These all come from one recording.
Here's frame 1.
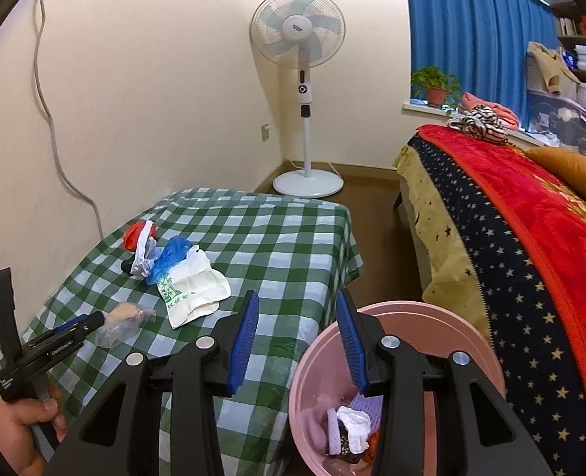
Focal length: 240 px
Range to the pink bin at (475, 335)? Approximately 8.7 inches.
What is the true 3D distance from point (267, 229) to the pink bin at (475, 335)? Best guess: 14.6 inches.
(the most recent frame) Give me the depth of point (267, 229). 17.1 inches.
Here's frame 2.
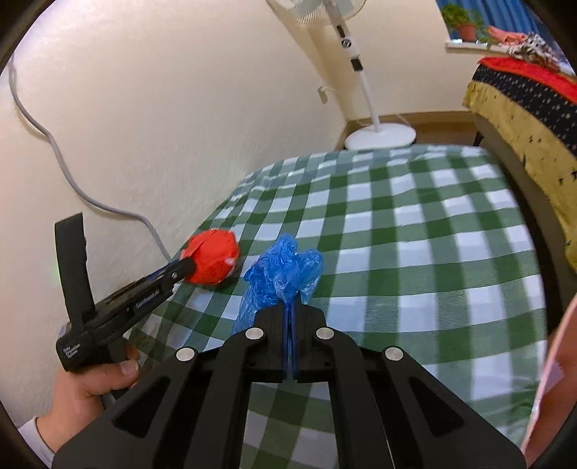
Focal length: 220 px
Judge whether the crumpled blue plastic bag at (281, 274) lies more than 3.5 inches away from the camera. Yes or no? Yes.
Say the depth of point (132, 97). Somewhere near 9.6 inches.
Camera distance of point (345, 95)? Point (345, 95) sits about 42.5 inches away.
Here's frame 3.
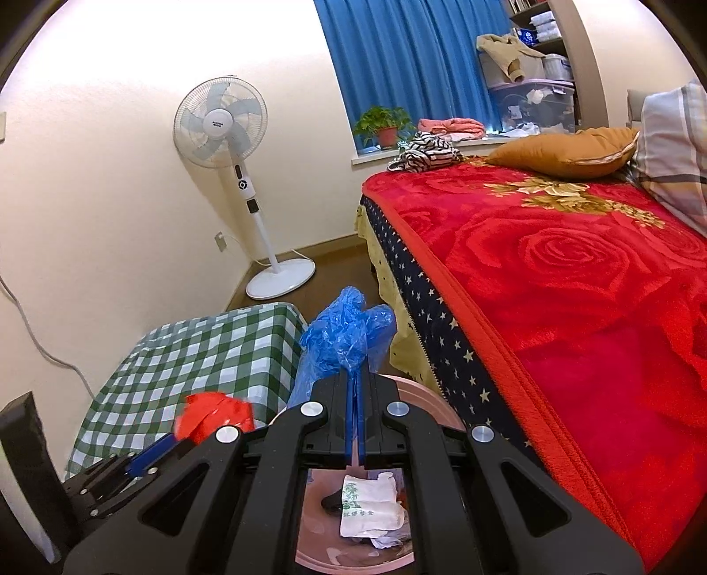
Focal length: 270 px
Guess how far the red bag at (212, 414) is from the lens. I'd say 7.2 inches.
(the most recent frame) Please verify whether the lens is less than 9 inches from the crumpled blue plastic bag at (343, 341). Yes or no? Yes.
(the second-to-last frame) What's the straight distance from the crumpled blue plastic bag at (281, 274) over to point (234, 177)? Approximately 15.1 inches.
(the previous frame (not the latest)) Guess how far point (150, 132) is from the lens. Around 11.3 inches.
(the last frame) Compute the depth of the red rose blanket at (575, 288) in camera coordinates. The depth is 7.0 inches.
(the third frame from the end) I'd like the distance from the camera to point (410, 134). Somewhere near 48.8 inches.
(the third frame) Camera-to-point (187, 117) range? 32.9 inches.
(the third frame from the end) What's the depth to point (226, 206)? I'd estimate 20.2 inches.
